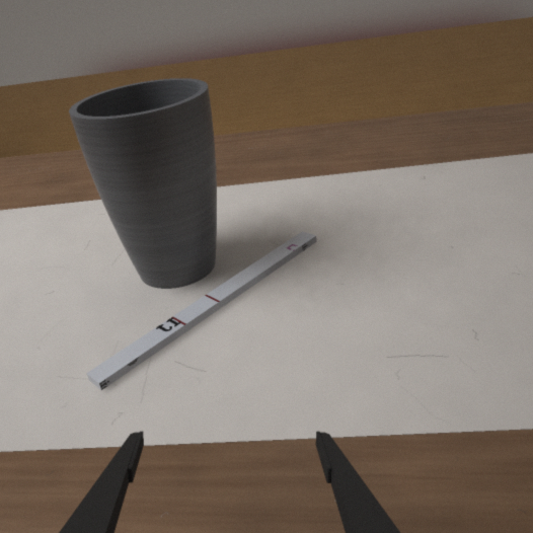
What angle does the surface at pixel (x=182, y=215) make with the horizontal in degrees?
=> Roughly 83 degrees.
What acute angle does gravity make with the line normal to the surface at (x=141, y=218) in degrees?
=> Roughly 83 degrees.
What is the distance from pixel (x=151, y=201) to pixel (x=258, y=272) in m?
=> Roughly 0.083 m.
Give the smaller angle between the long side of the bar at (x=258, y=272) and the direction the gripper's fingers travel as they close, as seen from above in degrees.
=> Roughly 45 degrees.
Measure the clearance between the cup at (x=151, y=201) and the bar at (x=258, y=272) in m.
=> Roughly 0.020 m.
